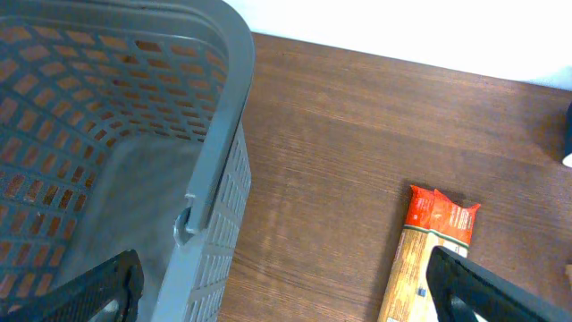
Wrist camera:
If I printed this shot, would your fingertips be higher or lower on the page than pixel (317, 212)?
Lower.

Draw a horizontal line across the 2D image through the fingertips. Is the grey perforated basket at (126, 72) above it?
Yes.

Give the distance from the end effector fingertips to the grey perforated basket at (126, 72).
Around 0.306 metres.

